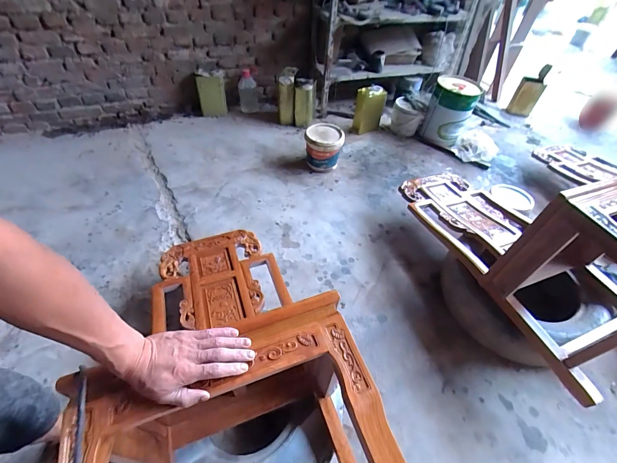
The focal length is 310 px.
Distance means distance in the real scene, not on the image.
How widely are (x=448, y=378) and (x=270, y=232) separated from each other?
879 millimetres

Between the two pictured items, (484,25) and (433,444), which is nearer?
(433,444)

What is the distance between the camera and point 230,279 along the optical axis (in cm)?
105.3

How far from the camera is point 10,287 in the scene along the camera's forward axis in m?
0.284

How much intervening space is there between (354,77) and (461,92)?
2.079 ft

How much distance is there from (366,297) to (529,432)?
2.065 feet

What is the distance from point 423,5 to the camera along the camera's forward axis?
1647mm

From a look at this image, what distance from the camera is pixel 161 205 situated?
147.8cm

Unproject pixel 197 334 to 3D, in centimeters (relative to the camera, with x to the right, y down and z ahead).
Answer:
(-17.4, 16.2, 48.6)

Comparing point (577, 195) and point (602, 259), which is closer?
point (577, 195)

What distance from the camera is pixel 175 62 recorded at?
187.9 cm

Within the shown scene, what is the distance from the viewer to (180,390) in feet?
1.434

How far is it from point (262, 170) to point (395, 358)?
3.790 feet

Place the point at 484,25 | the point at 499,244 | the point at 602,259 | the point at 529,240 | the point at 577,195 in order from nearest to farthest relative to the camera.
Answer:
the point at 577,195 < the point at 529,240 < the point at 499,244 < the point at 602,259 < the point at 484,25

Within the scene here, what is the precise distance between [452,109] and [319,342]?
167.1 centimetres

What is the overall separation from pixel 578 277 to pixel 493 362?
45.2 cm

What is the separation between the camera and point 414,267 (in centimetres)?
137.8

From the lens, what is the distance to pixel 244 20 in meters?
2.008

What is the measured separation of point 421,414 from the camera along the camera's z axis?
0.922m

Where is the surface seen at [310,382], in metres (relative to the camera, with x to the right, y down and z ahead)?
(0.006, 0.405, 0.832)

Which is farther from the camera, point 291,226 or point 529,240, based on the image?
point 291,226

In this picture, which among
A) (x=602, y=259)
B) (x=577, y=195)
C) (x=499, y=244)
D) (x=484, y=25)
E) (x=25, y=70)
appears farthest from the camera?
(x=484, y=25)

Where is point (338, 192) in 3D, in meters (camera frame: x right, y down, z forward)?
(0.154, -0.203, 1.617)
